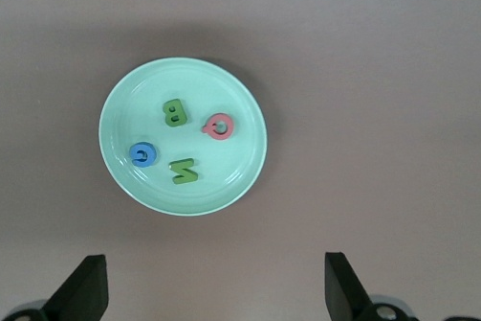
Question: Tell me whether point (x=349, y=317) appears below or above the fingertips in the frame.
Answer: In the frame, point (x=349, y=317) is below the fingertips.

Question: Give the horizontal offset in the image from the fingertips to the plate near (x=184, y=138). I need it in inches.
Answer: My estimate is 2.2 in left.

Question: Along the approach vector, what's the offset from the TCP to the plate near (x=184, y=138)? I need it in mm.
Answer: Around 297 mm forward.

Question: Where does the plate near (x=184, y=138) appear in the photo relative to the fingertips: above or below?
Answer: The plate near (x=184, y=138) appears above the fingertips in the photo.

